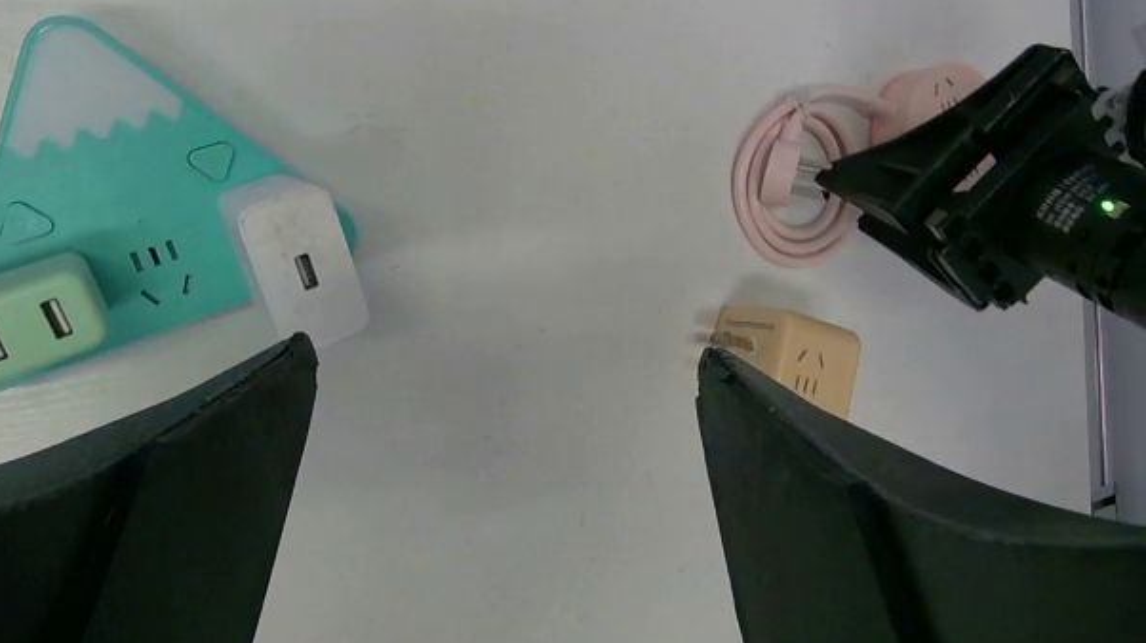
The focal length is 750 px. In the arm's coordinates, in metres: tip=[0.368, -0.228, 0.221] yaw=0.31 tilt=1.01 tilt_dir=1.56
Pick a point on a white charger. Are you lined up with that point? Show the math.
White charger: at (280, 219)
Spot straight below the gripper: (357, 337)
Offset right in the image ≈ -0.027 m
Offset up in the image ≈ 0.039 m
Image right, in the arm's axes = (cos(yaw), sin(yaw)) = (cos(0.31), sin(0.31)) = (0.952, 0.305)
Image up, in the arm's axes = (-sin(yaw), cos(yaw)) = (-0.305, 0.952)
Move = offset right * image right + offset up * image up = -0.027 * (0.952, 0.305) + 0.039 * (-0.305, 0.952) = (-0.038, 0.029) m
Goal = tip + move = (0.368, -0.228) + (-0.038, 0.029) = (0.330, -0.199) m
Distance to move = sqrt((-0.038)^2 + 0.029^2) = 0.048 m
Lined up (within 0.02 m)? 0.048 >= 0.02, so no
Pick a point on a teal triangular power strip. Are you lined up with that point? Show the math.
Teal triangular power strip: at (111, 168)
Spot straight below the gripper: (357, 337)
Offset right in the image ≈ -0.081 m
Offset up in the image ≈ 0.059 m
Image right, in the arm's axes = (cos(yaw), sin(yaw)) = (cos(0.31), sin(0.31)) = (0.952, 0.305)
Image up, in the arm's axes = (-sin(yaw), cos(yaw)) = (-0.305, 0.952)
Move = offset right * image right + offset up * image up = -0.081 * (0.952, 0.305) + 0.059 * (-0.305, 0.952) = (-0.095, 0.031) m
Goal = tip + move = (0.368, -0.228) + (-0.095, 0.031) = (0.273, -0.197) m
Distance to move = sqrt((-0.095)^2 + 0.031^2) = 0.100 m
Lined up (within 0.02 m)? 0.100 >= 0.02, so no
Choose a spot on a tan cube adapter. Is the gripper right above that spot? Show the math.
Tan cube adapter: at (796, 349)
Spot straight below the gripper: (357, 337)
Offset right in the image ≈ 0.231 m
Offset up in the image ≈ -0.008 m
Image right, in the arm's axes = (cos(yaw), sin(yaw)) = (cos(0.31), sin(0.31)) = (0.952, 0.305)
Image up, in the arm's axes = (-sin(yaw), cos(yaw)) = (-0.305, 0.952)
Move = offset right * image right + offset up * image up = 0.231 * (0.952, 0.305) + (-0.008) * (-0.305, 0.952) = (0.222, 0.063) m
Goal = tip + move = (0.368, -0.228) + (0.222, 0.063) = (0.590, -0.165) m
Distance to move = sqrt(0.222^2 + 0.063^2) = 0.231 m
Lined up (within 0.02 m)? 0.231 >= 0.02, so no
